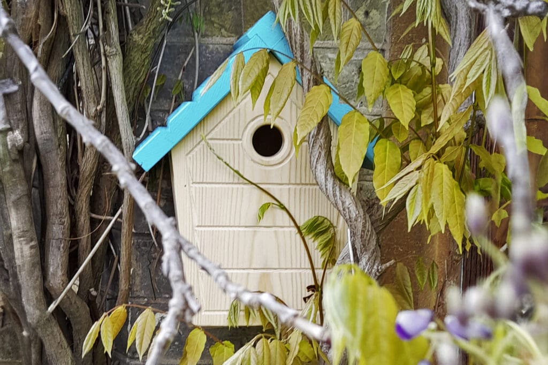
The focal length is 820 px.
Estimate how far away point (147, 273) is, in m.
0.94
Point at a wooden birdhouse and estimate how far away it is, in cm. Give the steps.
Position in the image: (234, 198)
Edge pixels: (225, 323), (234, 45)
Size in the image = sqrt((234 - 225)^2 + (323 - 45)^2) = 278 px
Real size ≈ 27.4 cm
Depth = focal length * real size / size in the image = 820 * 27.4 / 278 = 80.8 cm
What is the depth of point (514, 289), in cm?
38.4
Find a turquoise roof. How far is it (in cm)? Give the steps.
Position in the image: (220, 90)
Edge pixels: (133, 153), (292, 55)
Size in the image = sqrt((292 - 133)^2 + (153 - 55)^2) = 187 px
Real size ≈ 17.7 cm
Depth = focal length * real size / size in the image = 820 * 17.7 / 187 = 77.6 cm
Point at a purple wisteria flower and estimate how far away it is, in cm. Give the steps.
Position in the image: (466, 328)
Edge pixels: (443, 321), (492, 334)
Size in the image = sqrt((492 - 443)^2 + (334 - 321)^2) = 51 px
Real size ≈ 2.5 cm
Depth = focal length * real size / size in the image = 820 * 2.5 / 51 = 40.2 cm
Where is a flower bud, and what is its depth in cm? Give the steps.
Position in the image: (476, 214)
Edge pixels: (473, 193), (478, 235)
Size in the image = sqrt((478 - 473)^2 + (235 - 193)^2) = 42 px
Real size ≈ 2.0 cm
Depth = focal length * real size / size in the image = 820 * 2.0 / 42 = 39.0 cm
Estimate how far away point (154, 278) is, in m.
0.94
